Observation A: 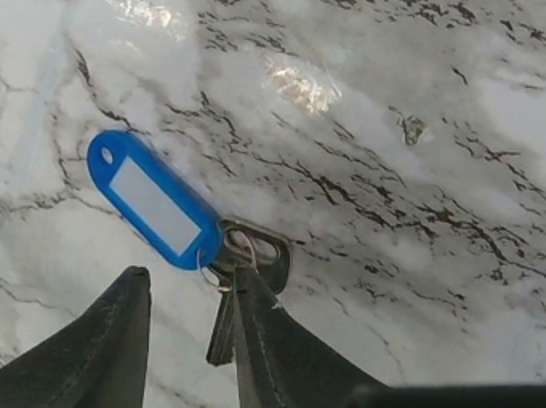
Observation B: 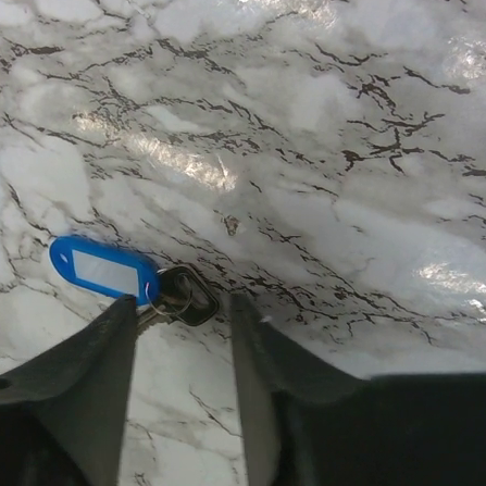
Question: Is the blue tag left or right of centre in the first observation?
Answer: left

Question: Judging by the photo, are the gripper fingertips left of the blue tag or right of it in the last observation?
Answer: right

